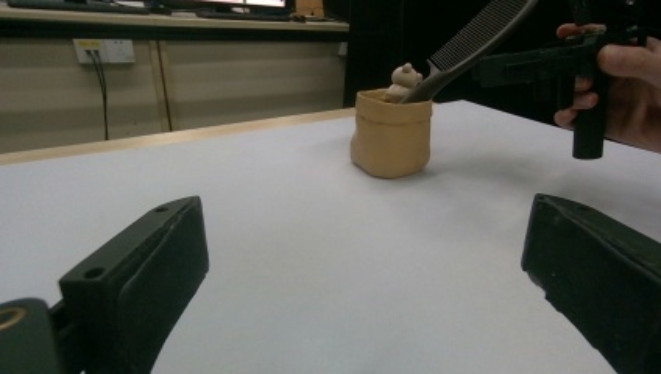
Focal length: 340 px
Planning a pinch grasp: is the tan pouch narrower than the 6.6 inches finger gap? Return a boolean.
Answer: true
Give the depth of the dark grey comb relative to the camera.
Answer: around 11.8 inches
